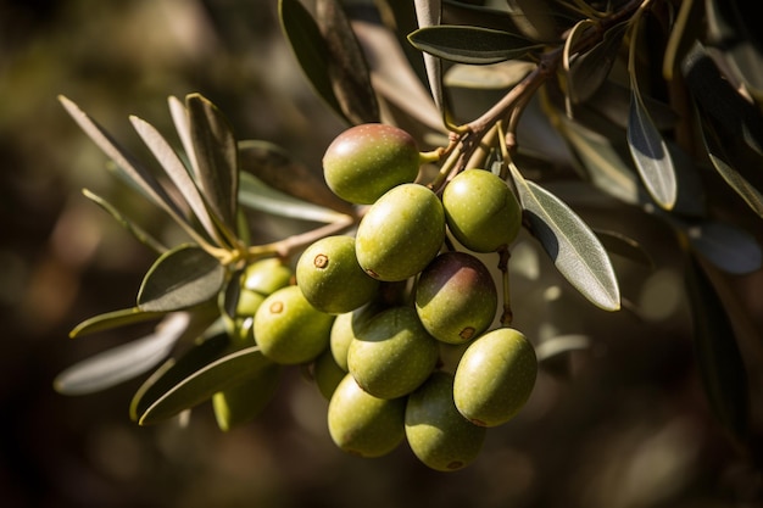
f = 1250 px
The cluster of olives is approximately 58 mm in width.
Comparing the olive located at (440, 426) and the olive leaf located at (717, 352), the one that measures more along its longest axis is the olive leaf.
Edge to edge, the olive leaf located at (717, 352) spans 11 mm.
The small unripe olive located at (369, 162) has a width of 16 mm.
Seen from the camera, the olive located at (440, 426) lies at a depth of 277 mm.
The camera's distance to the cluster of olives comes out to 286 mm.
